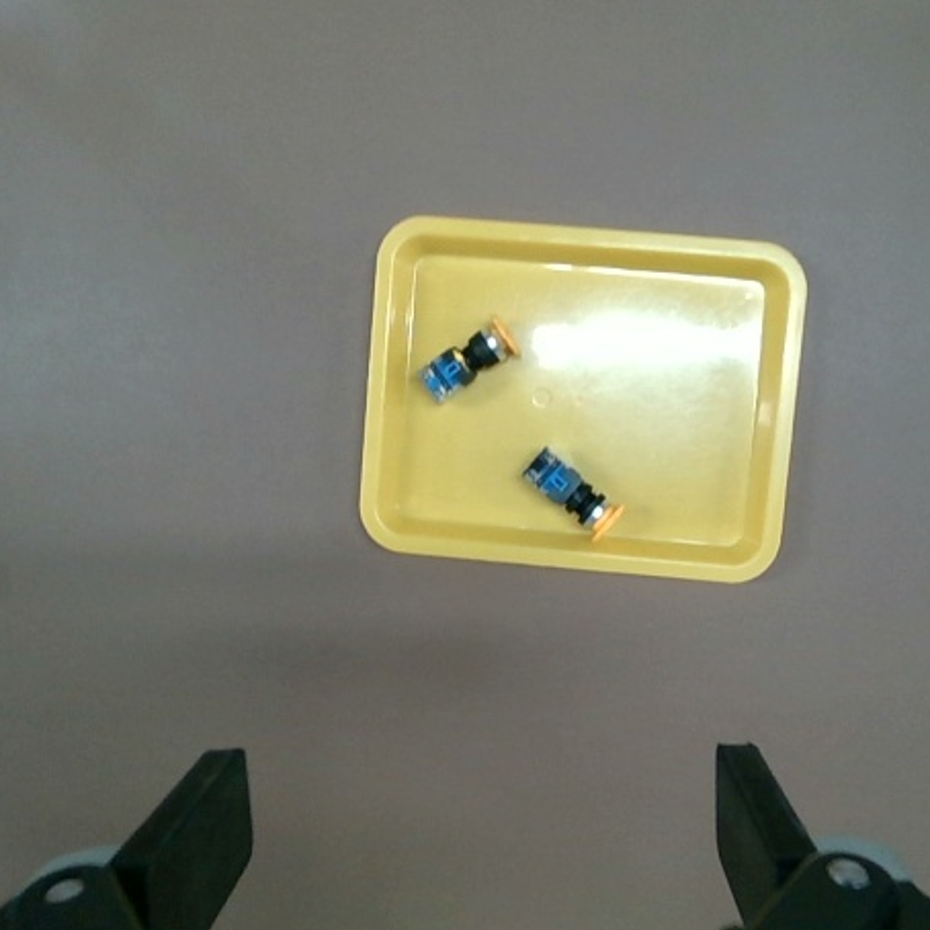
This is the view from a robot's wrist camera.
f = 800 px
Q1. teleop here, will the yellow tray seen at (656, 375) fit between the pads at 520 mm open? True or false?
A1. true

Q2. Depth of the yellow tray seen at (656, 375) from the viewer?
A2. It's about 63.9 cm away.

